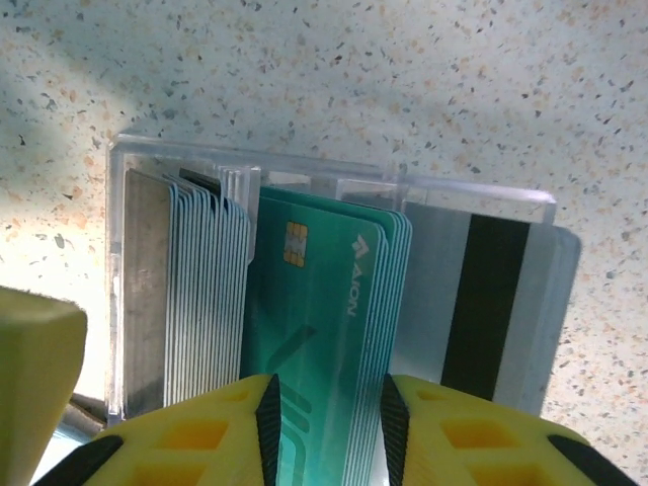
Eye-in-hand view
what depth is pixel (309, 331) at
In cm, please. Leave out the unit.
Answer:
9.6
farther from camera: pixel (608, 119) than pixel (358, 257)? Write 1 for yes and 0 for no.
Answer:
1
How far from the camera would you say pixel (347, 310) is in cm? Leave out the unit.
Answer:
8.9
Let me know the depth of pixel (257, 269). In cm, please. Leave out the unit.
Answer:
10.4
